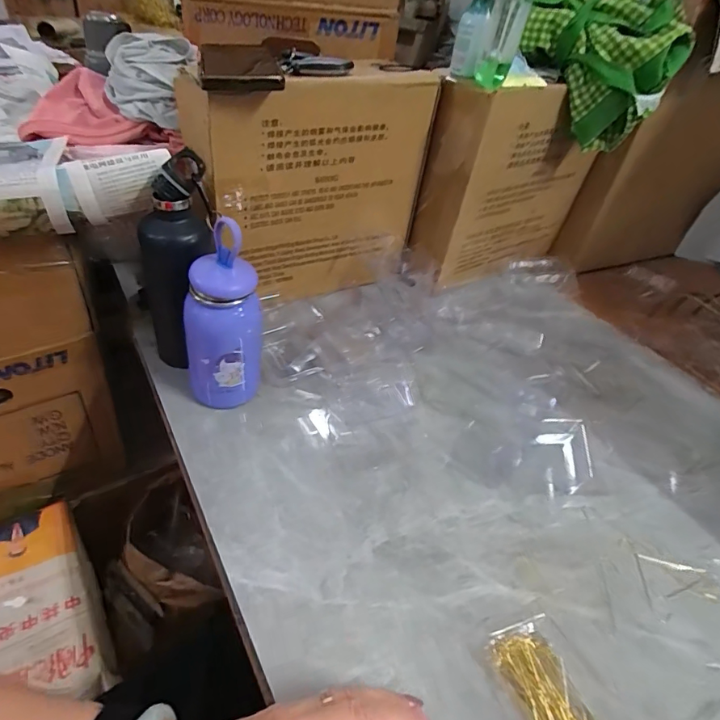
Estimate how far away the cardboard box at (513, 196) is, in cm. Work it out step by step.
Opposite edges: (449, 80), (449, 285)
Actual size ≈ 29.8 cm
Size in the image = 285 − 80 = 205 px
Focal length ≈ 450 px
Depth = focal length × actual size / size in the image = 450 × 29.8 / 205 = 65.4 cm
